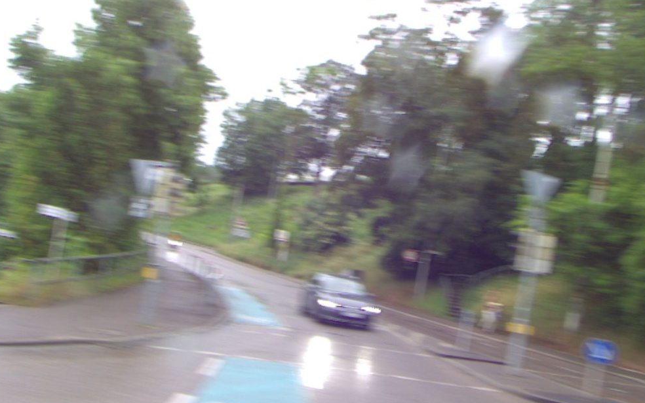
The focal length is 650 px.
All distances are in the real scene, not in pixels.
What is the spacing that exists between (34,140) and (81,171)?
8.07 feet

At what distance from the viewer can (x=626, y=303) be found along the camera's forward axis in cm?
2208

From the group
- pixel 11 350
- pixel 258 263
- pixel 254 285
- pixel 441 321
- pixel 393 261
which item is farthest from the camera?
pixel 258 263

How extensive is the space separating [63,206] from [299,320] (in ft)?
23.5

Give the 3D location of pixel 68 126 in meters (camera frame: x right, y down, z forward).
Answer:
(-6.88, -1.91, 18.09)

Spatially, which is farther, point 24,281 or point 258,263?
point 258,263

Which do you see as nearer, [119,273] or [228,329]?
[228,329]

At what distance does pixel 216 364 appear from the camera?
994cm

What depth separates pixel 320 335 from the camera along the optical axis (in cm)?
1597

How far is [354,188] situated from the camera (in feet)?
140

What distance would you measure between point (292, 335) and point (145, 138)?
10.7 m

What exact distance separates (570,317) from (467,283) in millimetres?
11474

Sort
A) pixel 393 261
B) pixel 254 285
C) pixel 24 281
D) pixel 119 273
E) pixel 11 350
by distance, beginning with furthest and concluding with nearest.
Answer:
pixel 393 261 → pixel 254 285 → pixel 119 273 → pixel 24 281 → pixel 11 350

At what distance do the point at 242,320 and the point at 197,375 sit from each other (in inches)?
325

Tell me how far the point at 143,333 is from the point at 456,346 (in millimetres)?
10219

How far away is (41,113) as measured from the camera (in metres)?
17.4

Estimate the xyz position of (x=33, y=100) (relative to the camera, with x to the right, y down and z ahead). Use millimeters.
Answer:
(-8517, -2793, 19815)

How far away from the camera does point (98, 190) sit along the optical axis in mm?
18422

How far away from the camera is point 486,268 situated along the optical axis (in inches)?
1500

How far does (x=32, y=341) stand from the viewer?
9.44 m

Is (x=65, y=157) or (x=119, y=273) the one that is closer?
(x=65, y=157)

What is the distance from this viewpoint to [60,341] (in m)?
9.79

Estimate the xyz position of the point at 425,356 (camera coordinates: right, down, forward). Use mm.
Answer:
(2472, 3591, 15172)
